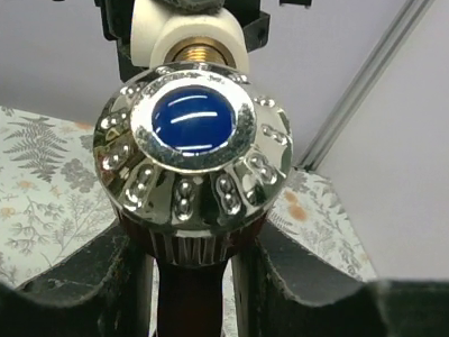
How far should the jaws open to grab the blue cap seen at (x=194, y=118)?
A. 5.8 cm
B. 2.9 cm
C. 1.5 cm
C
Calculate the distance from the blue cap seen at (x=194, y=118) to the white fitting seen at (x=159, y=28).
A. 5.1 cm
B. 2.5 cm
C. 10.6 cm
C
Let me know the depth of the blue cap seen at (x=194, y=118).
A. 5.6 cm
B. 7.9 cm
B
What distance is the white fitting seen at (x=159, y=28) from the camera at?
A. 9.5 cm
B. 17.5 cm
B
